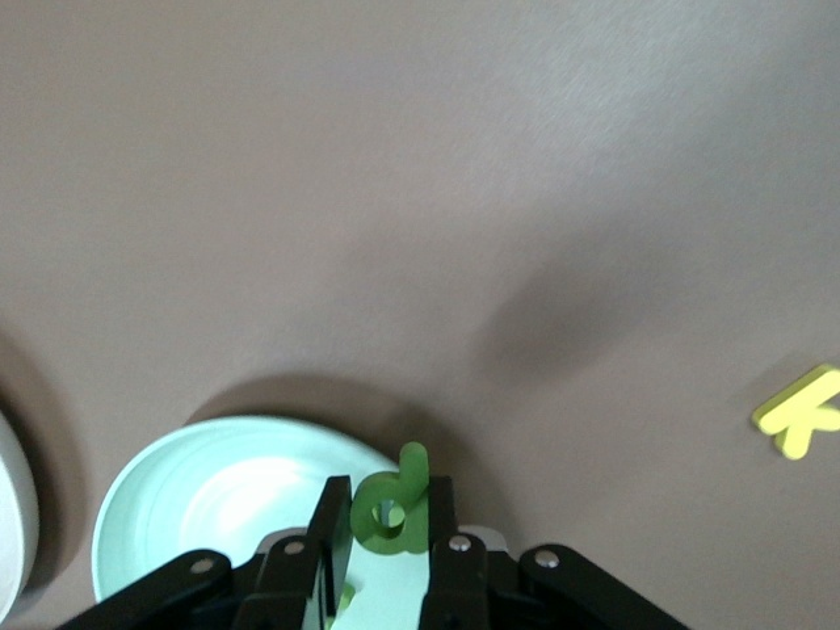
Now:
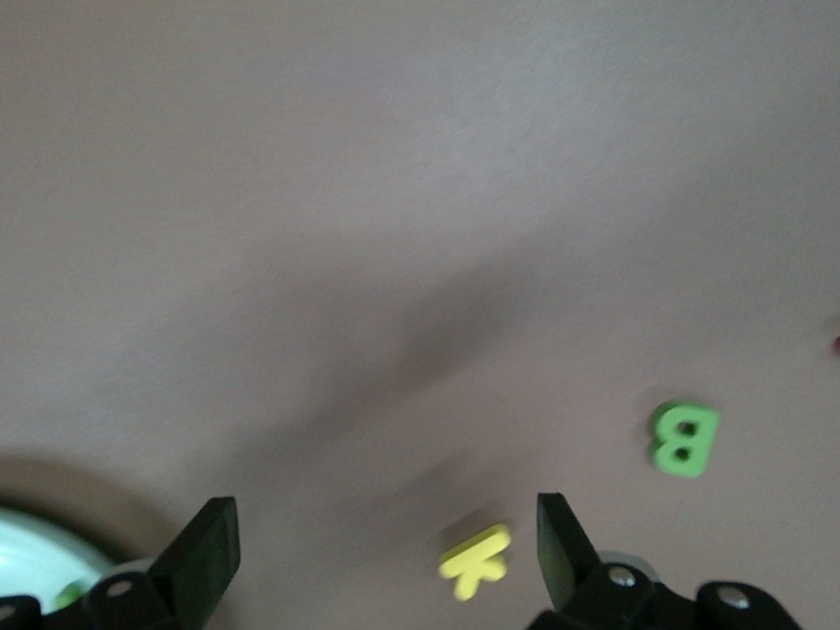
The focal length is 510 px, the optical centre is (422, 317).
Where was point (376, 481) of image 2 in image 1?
[656, 337]
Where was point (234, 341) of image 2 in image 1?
[471, 209]
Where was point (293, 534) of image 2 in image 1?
[568, 416]
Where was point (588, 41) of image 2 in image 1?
out of view
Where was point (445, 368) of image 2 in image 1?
[724, 182]
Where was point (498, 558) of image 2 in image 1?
[830, 405]
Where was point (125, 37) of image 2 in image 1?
out of view
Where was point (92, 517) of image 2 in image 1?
[355, 430]
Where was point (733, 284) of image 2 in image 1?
out of view
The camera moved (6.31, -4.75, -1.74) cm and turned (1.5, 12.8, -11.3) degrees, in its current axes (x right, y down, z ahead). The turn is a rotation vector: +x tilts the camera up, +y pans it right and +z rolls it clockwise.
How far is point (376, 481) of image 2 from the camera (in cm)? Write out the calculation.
In image 1: (656, 337)
Lens distortion: small
With the camera's turn undone = (656, 337) rotated by (-1.5, -12.8, 11.3) degrees = (521, 380)
Parallax in x = 521 - 376 = 145 px
Pixels from centre = 521 - 422 = 99 px
Depth = (focal length · move right - pixels from centre · move ahead) / parallax = (510 · 6.31 - 99 · (-1.74)) / 145 = (3218.1 - (-172.26)) / 145 = 3390.36 / 145 = 23.4 cm
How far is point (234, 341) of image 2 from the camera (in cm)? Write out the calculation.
In image 1: (471, 209)
Lens distortion: small
With the camera's turn undone = (471, 209) rotated by (-1.5, -12.8, 11.3) degrees = (376, 223)
Parallax in x = 376 - 234 = 142 px
Pixels from centre = 376 - 422 = -46 px
Depth = (focal length · move right - pixels from centre · move ahead) / parallax = (510 · 6.31 - (-46) · (-1.74)) / 142 = (3218.1 - 80.04) / 142 = 3138.06 / 142 = 22.1 cm
